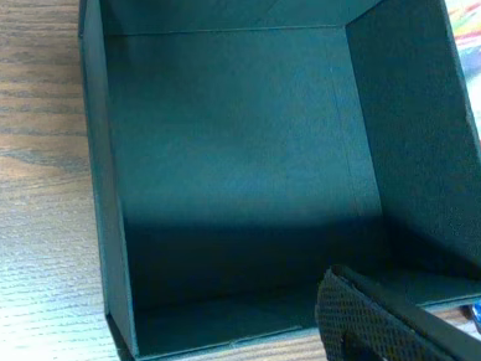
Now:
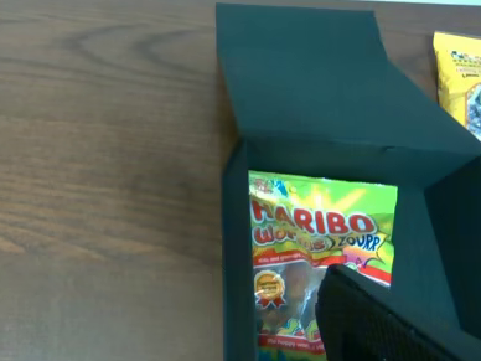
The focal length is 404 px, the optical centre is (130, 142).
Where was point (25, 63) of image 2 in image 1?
out of view
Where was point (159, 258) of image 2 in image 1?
out of view
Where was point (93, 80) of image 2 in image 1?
out of view
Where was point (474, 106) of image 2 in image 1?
out of view
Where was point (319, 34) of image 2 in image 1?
out of view
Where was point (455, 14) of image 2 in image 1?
out of view
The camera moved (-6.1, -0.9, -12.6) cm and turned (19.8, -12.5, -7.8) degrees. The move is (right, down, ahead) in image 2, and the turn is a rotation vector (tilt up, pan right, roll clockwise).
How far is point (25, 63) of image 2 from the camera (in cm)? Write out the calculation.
Same point in image 1: out of view, so can't triangulate
Depth ≈ 47.1 cm
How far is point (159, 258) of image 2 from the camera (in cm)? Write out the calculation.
Same point in image 1: out of view, so can't triangulate
Depth ≈ 36.2 cm
